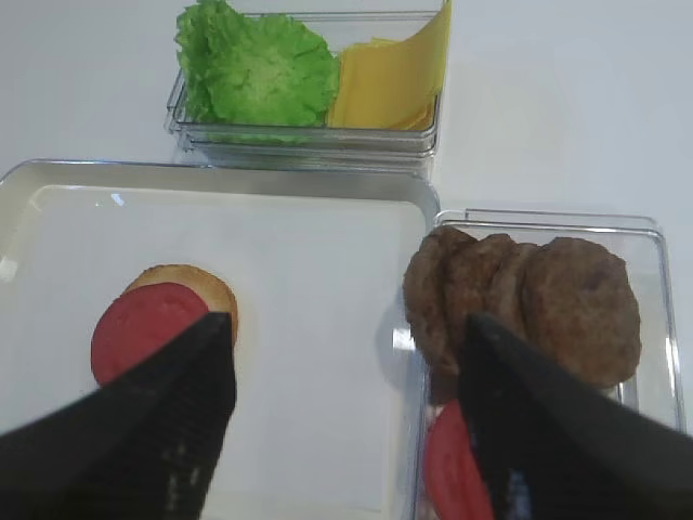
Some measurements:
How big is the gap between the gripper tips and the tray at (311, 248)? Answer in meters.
0.279
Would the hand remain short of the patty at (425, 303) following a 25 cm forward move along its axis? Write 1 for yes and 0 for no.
0
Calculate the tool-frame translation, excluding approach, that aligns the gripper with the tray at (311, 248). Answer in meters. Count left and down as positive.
[0.027, 0.082]
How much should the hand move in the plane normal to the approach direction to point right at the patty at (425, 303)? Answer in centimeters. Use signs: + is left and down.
[-4.3, 7.1]
